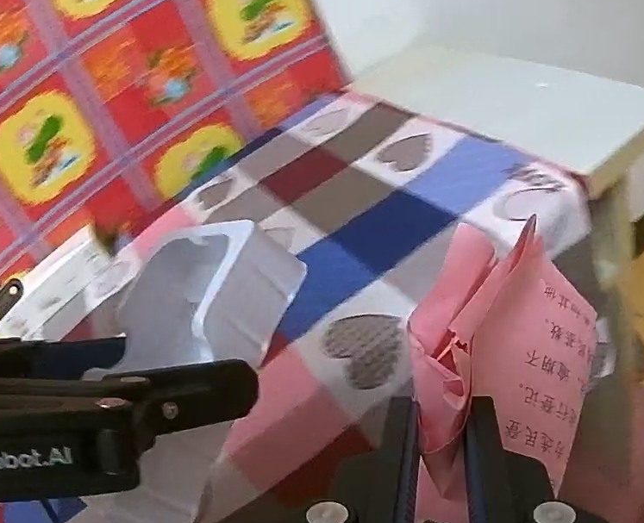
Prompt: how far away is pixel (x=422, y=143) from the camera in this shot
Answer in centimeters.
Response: approximately 46.2 centimetres

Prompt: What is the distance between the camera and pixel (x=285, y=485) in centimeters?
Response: approximately 31.2 centimetres

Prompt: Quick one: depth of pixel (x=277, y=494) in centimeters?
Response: approximately 31.1 centimetres

